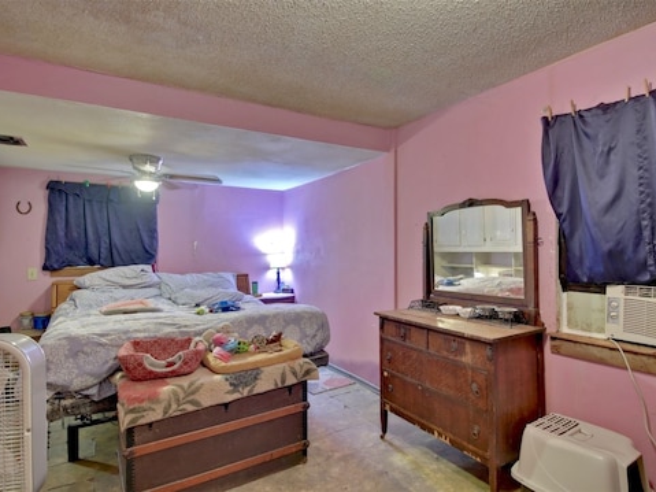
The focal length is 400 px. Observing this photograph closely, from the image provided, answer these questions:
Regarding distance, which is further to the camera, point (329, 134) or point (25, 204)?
point (25, 204)

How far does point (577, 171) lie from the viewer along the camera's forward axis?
206 cm

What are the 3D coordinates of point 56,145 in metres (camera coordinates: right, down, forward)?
(-2.17, -0.80, 3.32)

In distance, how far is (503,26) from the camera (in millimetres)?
1819

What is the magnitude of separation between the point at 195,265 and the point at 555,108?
164 inches

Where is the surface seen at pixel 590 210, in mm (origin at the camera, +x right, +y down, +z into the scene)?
(1374, -186, 2001)

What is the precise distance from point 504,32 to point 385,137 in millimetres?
1614

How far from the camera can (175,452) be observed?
6.82ft

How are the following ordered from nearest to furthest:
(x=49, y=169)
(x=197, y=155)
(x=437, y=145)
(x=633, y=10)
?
(x=633, y=10), (x=437, y=145), (x=197, y=155), (x=49, y=169)

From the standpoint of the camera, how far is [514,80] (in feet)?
7.86

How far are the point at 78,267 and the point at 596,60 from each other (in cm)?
487

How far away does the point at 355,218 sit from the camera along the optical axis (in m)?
4.03

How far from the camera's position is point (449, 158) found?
287 cm

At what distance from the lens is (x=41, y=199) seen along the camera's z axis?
4.31 meters

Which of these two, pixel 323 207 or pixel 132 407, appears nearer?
pixel 132 407

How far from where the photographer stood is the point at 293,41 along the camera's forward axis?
1998 millimetres

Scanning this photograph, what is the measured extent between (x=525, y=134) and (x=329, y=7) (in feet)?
4.59

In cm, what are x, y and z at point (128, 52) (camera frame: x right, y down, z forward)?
(-105, -102, 216)

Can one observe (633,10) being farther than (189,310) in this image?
No

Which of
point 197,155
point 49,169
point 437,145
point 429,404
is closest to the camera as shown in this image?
point 429,404

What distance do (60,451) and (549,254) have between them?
10.9 feet

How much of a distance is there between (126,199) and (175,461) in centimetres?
340

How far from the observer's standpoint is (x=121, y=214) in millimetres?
4616
